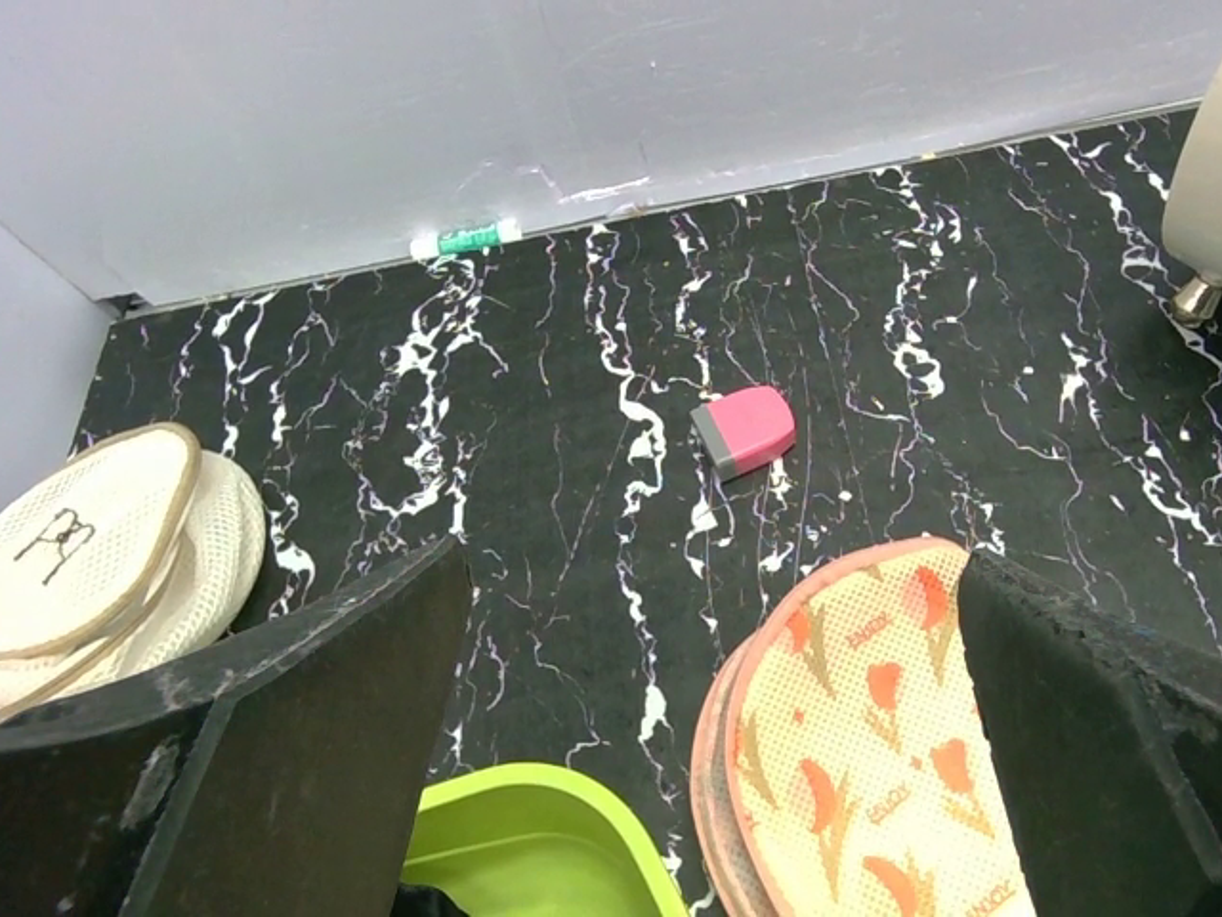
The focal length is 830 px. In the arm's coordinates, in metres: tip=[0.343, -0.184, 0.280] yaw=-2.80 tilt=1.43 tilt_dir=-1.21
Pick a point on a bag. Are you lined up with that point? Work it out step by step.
Bag: pixel (107, 574)
Spot straight below the gripper: (783, 802)
Error right in the picture ≈ -0.357 m
Error up in the picture ≈ 0.118 m
Picture right, in the arm's axes = (cos(yaw), sin(yaw)) = (cos(-2.80), sin(-2.80)) = (-0.942, -0.335)
Picture up, in the arm's axes = (-sin(yaw), cos(yaw)) = (0.335, -0.942)
Move = error right × picture right + error up × picture up = -0.357 × (-0.942, -0.335) + 0.118 × (0.335, -0.942) = (0.376, 0.008) m
Target = tip + move = (0.343, -0.184) + (0.376, 0.008) = (0.719, -0.176) m
Distance to move = √(0.376² + 0.008²) = 0.376 m
Lined up (within 0.02 m)? 0.376 ≥ 0.02, so no
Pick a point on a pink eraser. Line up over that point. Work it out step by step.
Pink eraser: pixel (743, 421)
Spot straight below the gripper: (783, 802)
Error right in the picture ≈ -0.016 m
Error up in the picture ≈ 0.206 m
Picture right, in the arm's axes = (cos(yaw), sin(yaw)) = (cos(-2.80), sin(-2.80)) = (-0.942, -0.335)
Picture up, in the arm's axes = (-sin(yaw), cos(yaw)) = (0.335, -0.942)
Move = error right × picture right + error up × picture up = -0.016 × (-0.942, -0.335) + 0.206 × (0.335, -0.942) = (0.084, -0.189) m
Target = tip + move = (0.343, -0.184) + (0.084, -0.189) = (0.427, -0.373) m
Distance to move = √(0.084² + (-0.189)²) = 0.207 m
Lined up to begin with (within 0.02 m)? 0.207 ≥ 0.02, so no
